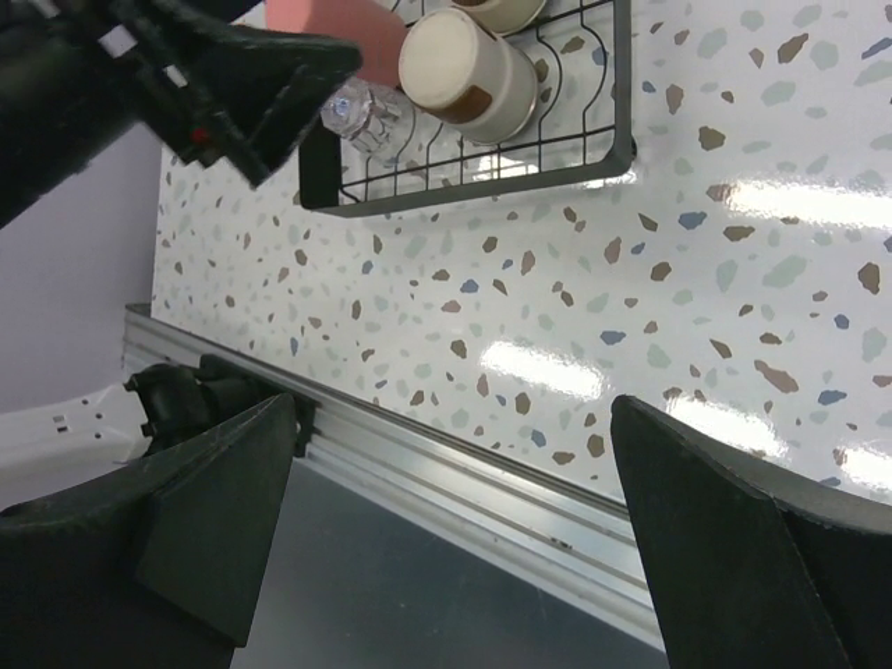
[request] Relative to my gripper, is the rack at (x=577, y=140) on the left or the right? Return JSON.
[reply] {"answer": "right"}
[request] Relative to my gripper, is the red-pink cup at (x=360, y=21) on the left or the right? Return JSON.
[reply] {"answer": "left"}
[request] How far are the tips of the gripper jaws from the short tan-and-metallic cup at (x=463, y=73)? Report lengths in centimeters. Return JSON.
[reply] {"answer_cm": 28.2}
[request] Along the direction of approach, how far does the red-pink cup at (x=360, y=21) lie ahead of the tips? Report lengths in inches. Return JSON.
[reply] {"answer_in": 15.3}
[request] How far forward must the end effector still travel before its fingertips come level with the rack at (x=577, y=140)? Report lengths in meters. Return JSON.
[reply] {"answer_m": 0.316}
